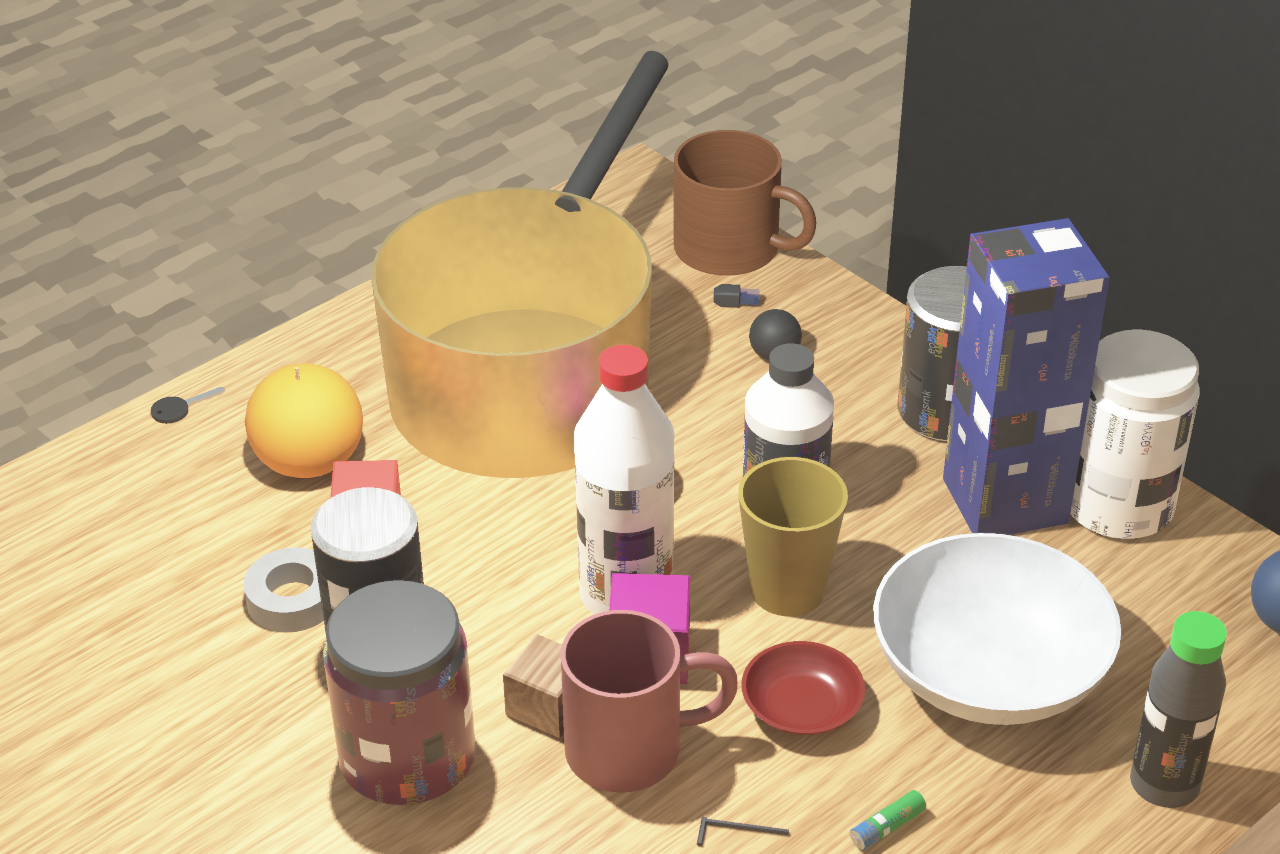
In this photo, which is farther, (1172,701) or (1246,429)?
(1246,429)

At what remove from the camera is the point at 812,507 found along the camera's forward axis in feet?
4.809

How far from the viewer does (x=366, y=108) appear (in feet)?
10.398

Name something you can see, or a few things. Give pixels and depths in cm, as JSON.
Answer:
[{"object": "battery", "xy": [887, 819], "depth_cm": 131.8}, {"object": "jar", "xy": [399, 692], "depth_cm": 127.8}]

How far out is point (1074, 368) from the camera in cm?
143.3

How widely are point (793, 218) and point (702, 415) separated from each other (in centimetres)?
137.4

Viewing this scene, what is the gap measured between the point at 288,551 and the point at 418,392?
0.488 feet

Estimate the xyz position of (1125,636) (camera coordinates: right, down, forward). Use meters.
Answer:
(0.320, 0.138, 1.449)

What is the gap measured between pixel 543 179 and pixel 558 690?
1745 mm

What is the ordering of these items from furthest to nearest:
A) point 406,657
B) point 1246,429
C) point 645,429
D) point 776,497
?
point 1246,429, point 776,497, point 645,429, point 406,657

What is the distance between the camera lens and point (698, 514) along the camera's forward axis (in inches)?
60.64

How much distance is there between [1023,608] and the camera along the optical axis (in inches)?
57.24

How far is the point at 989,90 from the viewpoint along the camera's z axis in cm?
205.5

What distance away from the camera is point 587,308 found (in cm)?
169.3

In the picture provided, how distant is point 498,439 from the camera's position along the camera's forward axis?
1545 mm

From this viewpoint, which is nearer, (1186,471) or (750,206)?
(750,206)

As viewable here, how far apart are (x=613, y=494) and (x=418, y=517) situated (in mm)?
208

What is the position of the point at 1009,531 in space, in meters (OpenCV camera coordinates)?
(0.255, 0.072, 1.519)
